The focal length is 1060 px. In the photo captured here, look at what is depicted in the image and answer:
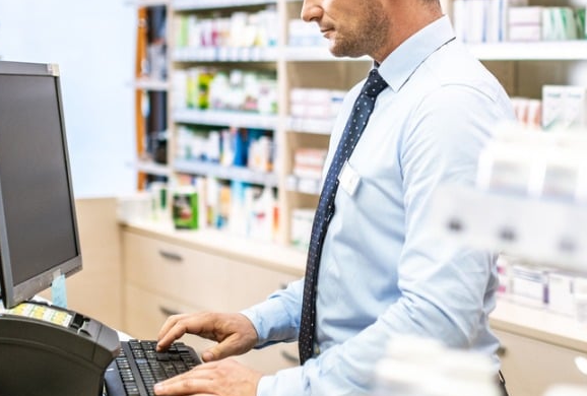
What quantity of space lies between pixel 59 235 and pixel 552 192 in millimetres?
1490

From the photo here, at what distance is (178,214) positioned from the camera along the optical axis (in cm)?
556

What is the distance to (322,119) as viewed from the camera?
4884 millimetres

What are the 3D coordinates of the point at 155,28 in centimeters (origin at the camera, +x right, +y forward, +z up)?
(-88, 680, 108)

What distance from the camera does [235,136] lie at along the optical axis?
5560 mm

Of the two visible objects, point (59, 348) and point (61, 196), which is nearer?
point (59, 348)

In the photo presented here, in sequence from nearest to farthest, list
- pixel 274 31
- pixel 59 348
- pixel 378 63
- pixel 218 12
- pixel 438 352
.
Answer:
pixel 438 352 < pixel 59 348 < pixel 378 63 < pixel 274 31 < pixel 218 12

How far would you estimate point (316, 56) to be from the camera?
16.0 ft

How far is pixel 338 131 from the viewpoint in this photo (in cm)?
249

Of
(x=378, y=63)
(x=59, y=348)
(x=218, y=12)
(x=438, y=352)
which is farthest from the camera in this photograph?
(x=218, y=12)

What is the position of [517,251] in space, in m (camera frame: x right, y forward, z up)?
(0.22, 1.03, -0.05)

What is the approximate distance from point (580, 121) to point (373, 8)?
5.19 feet

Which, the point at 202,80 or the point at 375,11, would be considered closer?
the point at 375,11

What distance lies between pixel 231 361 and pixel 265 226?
3249 mm

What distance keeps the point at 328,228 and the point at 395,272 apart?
0.60 feet

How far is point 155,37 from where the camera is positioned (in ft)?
22.2

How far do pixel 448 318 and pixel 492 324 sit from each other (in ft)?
5.56

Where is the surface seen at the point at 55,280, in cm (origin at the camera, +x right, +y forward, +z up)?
(-56, 253, -19)

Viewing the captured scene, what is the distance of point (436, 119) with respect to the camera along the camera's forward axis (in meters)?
1.97

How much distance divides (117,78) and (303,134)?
2.07 metres

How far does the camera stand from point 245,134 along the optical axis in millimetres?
5558

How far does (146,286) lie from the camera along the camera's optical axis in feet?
18.4

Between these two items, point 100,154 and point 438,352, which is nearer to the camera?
point 438,352
